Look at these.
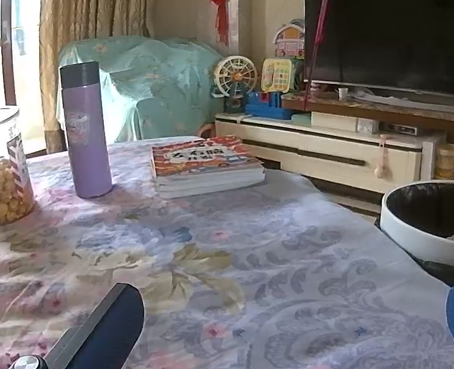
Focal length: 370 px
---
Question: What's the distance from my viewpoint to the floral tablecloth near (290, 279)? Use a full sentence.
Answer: The floral tablecloth near (290, 279) lies at roughly 35 cm from the camera.

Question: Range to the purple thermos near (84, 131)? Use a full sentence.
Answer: The distance between the lens and the purple thermos near (84, 131) is 53 cm.

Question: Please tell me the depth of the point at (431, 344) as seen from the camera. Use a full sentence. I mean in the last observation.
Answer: The point at (431, 344) sits 24 cm from the camera.

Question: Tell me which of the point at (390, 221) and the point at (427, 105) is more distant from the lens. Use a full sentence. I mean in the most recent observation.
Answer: Of the point at (390, 221) and the point at (427, 105), the more distant from the viewpoint is the point at (427, 105).

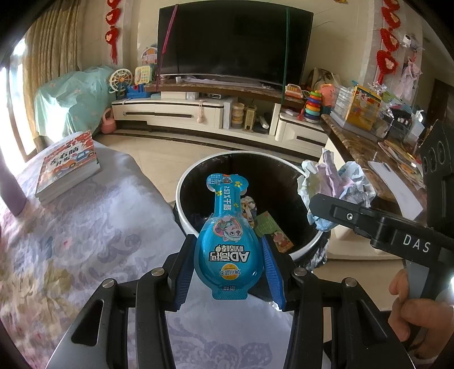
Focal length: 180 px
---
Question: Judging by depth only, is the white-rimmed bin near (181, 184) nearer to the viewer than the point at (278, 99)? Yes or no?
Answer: Yes.

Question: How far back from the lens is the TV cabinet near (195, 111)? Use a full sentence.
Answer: The TV cabinet near (195, 111) has a depth from the camera of 119 cm.

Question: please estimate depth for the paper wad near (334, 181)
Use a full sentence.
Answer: From the lens, the paper wad near (334, 181) is about 16 cm away.

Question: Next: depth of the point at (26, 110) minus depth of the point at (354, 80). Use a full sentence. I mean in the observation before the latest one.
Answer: The distance from the camera to the point at (26, 110) exceeds that to the point at (354, 80) by 54 cm.

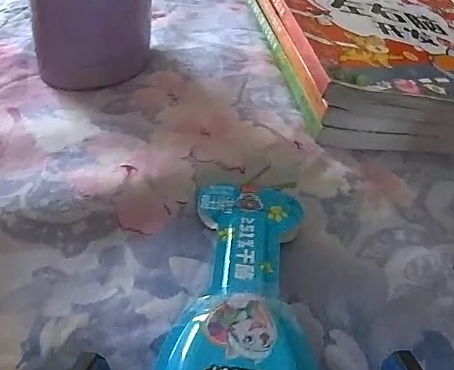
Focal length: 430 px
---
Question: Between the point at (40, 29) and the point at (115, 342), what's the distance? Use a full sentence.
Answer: As the crow flies, the point at (40, 29) to the point at (115, 342) is 15 cm.

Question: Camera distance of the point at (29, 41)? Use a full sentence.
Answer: In camera coordinates, the point at (29, 41) has a depth of 25 cm.

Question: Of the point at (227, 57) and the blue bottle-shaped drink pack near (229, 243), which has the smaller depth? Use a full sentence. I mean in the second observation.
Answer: In the depth comparison of the point at (227, 57) and the blue bottle-shaped drink pack near (229, 243), the closer one is the blue bottle-shaped drink pack near (229, 243).

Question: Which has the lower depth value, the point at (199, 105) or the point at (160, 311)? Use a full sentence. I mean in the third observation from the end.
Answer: Of the point at (199, 105) and the point at (160, 311), the camera is closer to the point at (160, 311).

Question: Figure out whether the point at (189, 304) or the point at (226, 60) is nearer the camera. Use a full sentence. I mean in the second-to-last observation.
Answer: For the point at (226, 60) versus the point at (189, 304), closer to the camera is the point at (189, 304).

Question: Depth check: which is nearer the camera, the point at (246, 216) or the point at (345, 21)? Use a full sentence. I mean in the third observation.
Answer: Comparing how far the point at (246, 216) and the point at (345, 21) are from the camera, the nearer is the point at (246, 216).

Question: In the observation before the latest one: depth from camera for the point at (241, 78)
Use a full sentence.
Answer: From where the picture was taken, the point at (241, 78) is about 114 cm away.

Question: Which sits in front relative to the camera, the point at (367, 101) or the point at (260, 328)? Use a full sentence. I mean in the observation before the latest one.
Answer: Of the point at (367, 101) and the point at (260, 328), nearest the camera position is the point at (260, 328).

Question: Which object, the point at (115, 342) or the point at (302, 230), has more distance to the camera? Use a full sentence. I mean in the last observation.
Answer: Of the point at (115, 342) and the point at (302, 230), the one sitting further away is the point at (302, 230).

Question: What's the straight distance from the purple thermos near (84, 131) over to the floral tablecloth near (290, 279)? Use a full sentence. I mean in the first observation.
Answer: The distance of the purple thermos near (84, 131) from the floral tablecloth near (290, 279) is about 37 cm.

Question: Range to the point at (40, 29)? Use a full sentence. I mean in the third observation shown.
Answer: The distance from the camera to the point at (40, 29) is 19 cm.

